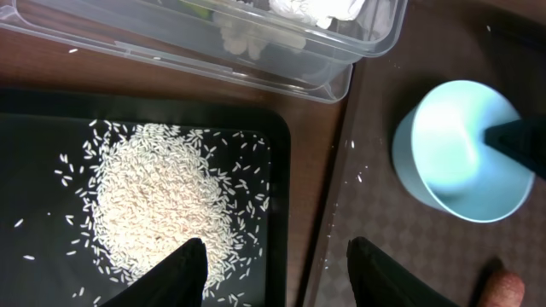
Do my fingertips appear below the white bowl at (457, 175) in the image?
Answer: Yes.
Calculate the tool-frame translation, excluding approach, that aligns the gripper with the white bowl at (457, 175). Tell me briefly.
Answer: Shift 181 millimeters right and 66 millimeters down.
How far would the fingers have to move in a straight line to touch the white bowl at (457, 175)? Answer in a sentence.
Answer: The straight-line distance between the gripper tips and the white bowl is 253 millimeters.
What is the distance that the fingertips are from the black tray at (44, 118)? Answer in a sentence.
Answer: The gap from the gripper tips to the black tray is around 241 millimeters.
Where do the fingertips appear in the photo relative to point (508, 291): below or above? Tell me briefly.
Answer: In the photo, the fingertips are above point (508, 291).
